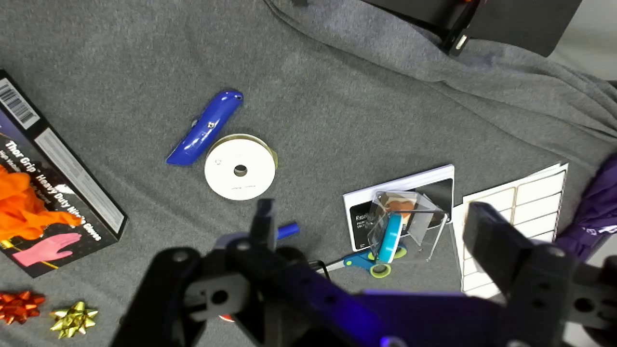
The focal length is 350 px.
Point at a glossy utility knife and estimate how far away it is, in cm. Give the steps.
Position in the image: (198, 141)
Edges: (178, 165), (236, 90)
Size in pixels = sqrt((236 - 178)^2 + (165 - 90)^2) = 95 px
True size ≈ 13.6 cm
Depth = focal length * true size / size in pixels = 350 * 13.6 / 95 = 50.1 cm
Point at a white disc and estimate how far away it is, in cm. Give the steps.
Position in the image: (241, 167)
Edges: (205, 163), (274, 175)
Size in pixels = sqrt((274 - 205)^2 + (175 - 163)^2) = 70 px
True size ≈ 10.0 cm
Depth = focal length * true size / size in pixels = 350 * 10.0 / 70 = 50.0 cm
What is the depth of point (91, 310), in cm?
60.4
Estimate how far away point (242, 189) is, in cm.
53.4
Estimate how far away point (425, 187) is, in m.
0.626
